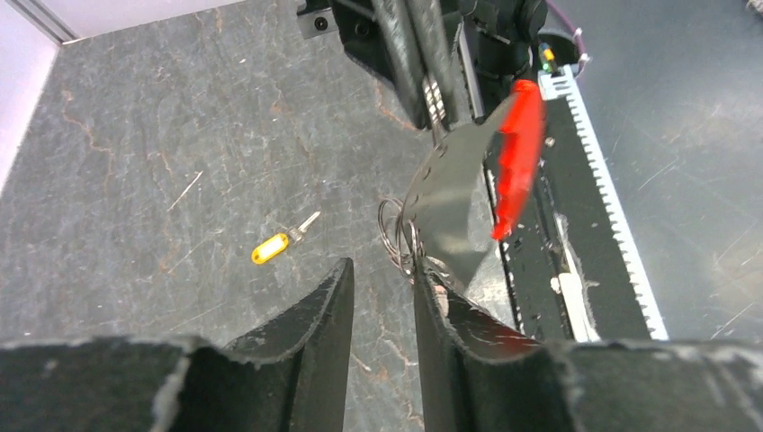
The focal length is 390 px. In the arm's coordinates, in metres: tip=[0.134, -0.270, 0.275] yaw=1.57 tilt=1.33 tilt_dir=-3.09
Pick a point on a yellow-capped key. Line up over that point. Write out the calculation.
Yellow-capped key: pixel (271, 249)
Where the gripper would land: (442, 349)
Offset right in the image ≈ -0.191 m
Offset up in the image ≈ 0.115 m
Image right, in the arm's axes = (cos(yaw), sin(yaw)) = (cos(1.57), sin(1.57)) = (0.001, 1.000)
Image up, in the arm's axes = (-sin(yaw), cos(yaw)) = (-1.000, 0.001)
Move = offset right * image right + offset up * image up = -0.191 * (0.001, 1.000) + 0.115 * (-1.000, 0.001) = (-0.115, -0.191) m
New position = tip + move = (0.134, -0.270) + (-0.115, -0.191) = (0.019, -0.461) m
Distance to move = sqrt((-0.115)^2 + (-0.191)^2) = 0.223 m
Lined up before moving (within 0.02 m)? 0.223 >= 0.02, so no
